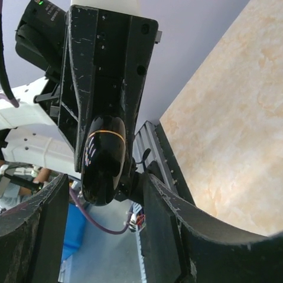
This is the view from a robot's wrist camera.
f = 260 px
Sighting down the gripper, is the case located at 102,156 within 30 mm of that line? Yes
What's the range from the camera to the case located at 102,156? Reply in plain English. Around 135 mm.
